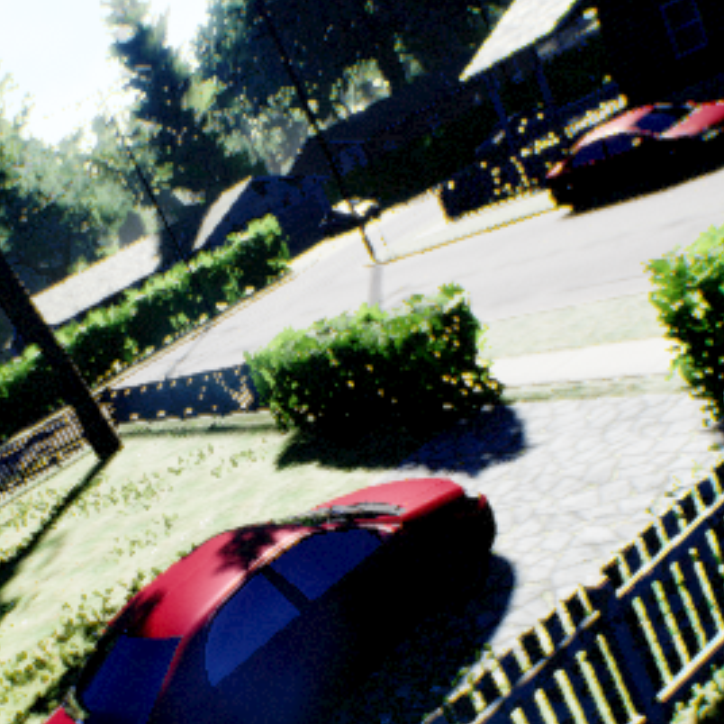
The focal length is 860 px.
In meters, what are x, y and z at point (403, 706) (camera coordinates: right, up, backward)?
(0.35, -2.89, -7.00)

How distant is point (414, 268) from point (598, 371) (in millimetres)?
17404

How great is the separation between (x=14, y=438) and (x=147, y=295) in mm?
11046

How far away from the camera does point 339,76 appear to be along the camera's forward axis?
271ft

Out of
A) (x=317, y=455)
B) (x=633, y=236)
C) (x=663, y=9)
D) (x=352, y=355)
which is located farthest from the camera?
(x=663, y=9)

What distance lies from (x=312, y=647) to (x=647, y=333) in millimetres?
8020

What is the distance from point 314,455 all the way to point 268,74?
228 ft

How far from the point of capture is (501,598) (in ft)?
26.4

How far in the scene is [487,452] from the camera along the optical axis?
11.6 metres

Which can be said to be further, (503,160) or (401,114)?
(401,114)

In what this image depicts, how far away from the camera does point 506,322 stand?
56.3 feet

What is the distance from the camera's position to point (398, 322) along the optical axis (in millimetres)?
12833

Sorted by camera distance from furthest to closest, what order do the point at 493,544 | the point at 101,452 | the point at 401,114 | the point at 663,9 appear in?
the point at 401,114 → the point at 663,9 → the point at 101,452 → the point at 493,544

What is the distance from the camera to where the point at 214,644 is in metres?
6.39

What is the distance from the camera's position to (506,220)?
29267mm

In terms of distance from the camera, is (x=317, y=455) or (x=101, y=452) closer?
(x=317, y=455)

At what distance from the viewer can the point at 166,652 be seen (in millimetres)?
6306

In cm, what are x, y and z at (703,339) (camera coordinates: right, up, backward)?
(335, 12, -960)

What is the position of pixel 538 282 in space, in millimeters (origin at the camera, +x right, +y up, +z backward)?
(3543, 1479, -19594)

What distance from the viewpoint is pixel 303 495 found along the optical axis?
13.2 m

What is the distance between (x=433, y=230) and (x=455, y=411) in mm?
23050

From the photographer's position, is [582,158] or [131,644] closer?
[131,644]

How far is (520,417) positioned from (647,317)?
2753 mm
